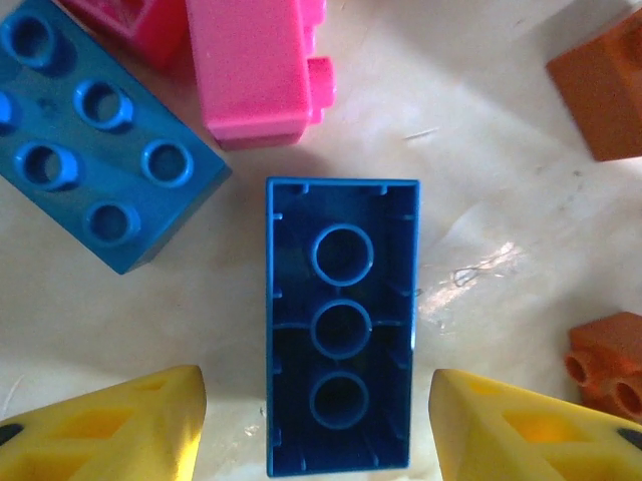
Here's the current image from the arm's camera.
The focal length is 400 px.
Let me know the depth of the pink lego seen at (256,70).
roughly 67 mm

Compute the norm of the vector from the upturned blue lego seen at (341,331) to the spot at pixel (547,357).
roughly 66 mm

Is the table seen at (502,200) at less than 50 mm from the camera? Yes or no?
no

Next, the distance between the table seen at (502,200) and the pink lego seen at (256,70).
roughly 76 mm

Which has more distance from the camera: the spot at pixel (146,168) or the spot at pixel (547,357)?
the spot at pixel (547,357)

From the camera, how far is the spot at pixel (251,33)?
roughly 66 mm

